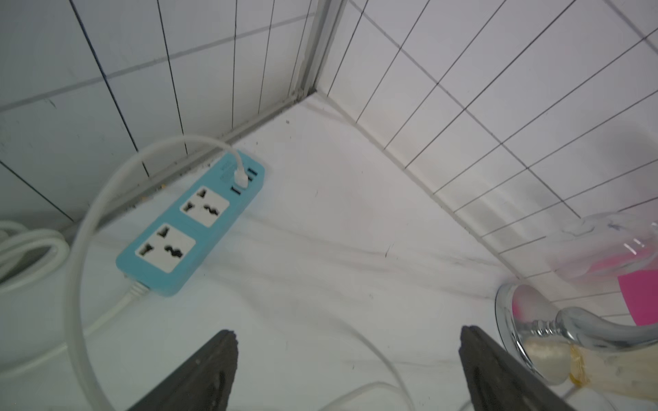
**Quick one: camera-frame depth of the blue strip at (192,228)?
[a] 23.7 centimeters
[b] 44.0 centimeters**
[a] 23.7 centimeters

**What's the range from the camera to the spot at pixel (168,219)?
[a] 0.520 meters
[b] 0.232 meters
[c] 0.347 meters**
[b] 0.232 meters

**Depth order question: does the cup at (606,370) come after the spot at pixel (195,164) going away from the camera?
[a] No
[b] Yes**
[b] Yes

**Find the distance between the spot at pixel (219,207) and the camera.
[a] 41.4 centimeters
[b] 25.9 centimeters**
[b] 25.9 centimeters

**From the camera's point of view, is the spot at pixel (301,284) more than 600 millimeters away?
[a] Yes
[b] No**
[b] No

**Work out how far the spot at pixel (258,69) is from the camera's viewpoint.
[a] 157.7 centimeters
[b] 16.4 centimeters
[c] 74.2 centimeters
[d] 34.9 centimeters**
[d] 34.9 centimeters

